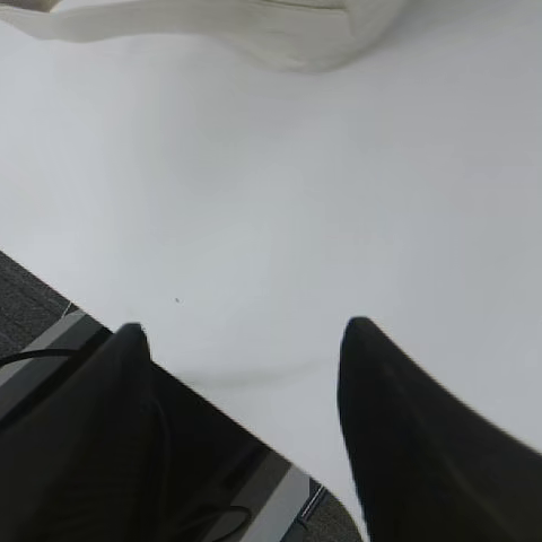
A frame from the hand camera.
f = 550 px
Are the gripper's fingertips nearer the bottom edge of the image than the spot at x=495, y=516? no
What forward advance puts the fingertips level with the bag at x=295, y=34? around 16.5 centimeters
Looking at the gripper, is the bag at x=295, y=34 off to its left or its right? right
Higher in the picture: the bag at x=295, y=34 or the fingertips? the bag at x=295, y=34
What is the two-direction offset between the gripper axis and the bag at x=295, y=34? right 2.5 centimeters / up 5.8 centimeters
